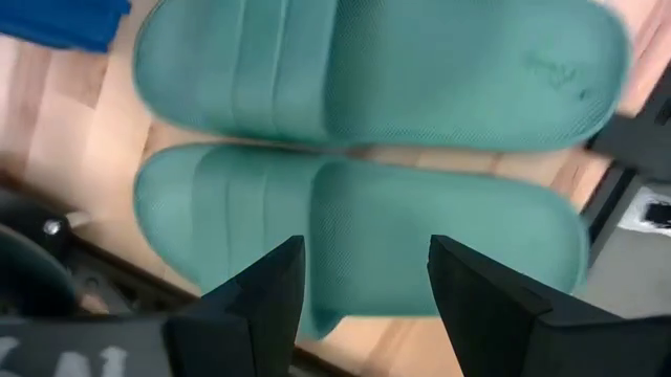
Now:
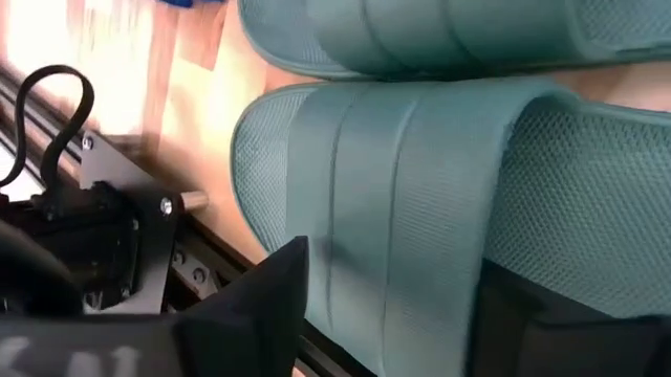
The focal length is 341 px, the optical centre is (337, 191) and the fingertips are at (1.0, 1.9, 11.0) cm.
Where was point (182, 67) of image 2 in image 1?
[58, 100]
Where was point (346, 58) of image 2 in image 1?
[220, 129]
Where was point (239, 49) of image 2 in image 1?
[124, 95]
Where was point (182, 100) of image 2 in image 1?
[58, 128]
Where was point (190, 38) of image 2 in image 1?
[66, 76]
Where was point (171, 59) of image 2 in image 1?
[42, 90]
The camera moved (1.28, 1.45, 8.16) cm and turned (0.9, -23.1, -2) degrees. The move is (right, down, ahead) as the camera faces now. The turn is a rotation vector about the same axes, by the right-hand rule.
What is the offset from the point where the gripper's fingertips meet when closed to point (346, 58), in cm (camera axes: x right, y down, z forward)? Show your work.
Same point in image 1: (220, 129)
Lens distortion: small
Without the rotation = (220, 129) rotated by (-0.9, 23.1, 2) degrees = (364, 136)
Parallax in y = 136 − 58 = 78 px
Pixels from centre = 136 − 191 = -55 px
Depth = (focal length × move down − pixels from centre × move ahead) ÷ parallax = (341 × 1.45 − (-55) × 8.16) ÷ 78 = (494.45 − (-448.8)) ÷ 78 = 943.25 ÷ 78 = 12.1 cm
Right of the camera = (x − centre x) × depth ÷ focal length = (346 − 337) × 12.1 ÷ 341 = 0.3 cm
Down from the camera = (y − centre y) × depth ÷ focal length = (58 − 191) × 12.1 ÷ 341 = -4.7 cm
From the fingertips = (right, down, depth) − fingertips = (0.3, -4.7, 12.1) − (1.0, 1.9, 11.0) = (-0.7, -6.6, 1.1) cm
Between the fingers? no
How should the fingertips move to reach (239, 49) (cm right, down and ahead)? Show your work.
Same point in image 1: (124, 95)
Lens distortion: small
Without the rotation = (124, 95) rotated by (-0.9, 23.1, 2) degrees = (287, 110)
Parallax in y = 110 − 49 = 61 px
Pixels from centre = 110 − 191 = -81 px
Depth = (focal length × move down − pixels from centre × move ahead) ÷ parallax = (341 × 1.45 − (-81) × 8.16) ÷ 61 = (494.45 − (-660.96)) ÷ 61 = 1155.41 ÷ 61 = 18.9 cm
Right of the camera = (x − centre x) × depth ÷ focal length = (239 − 337) × 18.9 ÷ 341 = -5.4 cm
Down from the camera = (y − centre y) × depth ÷ focal length = (49 − 191) × 18.9 ÷ 341 = -7.9 cm
From the fingertips = (right, down, depth) − fingertips = (-5.4, -7.9, 18.9) − (1.0, 1.9, 11.0) = (-6.4, -9.8, 7.9) cm
Between the fingers? no
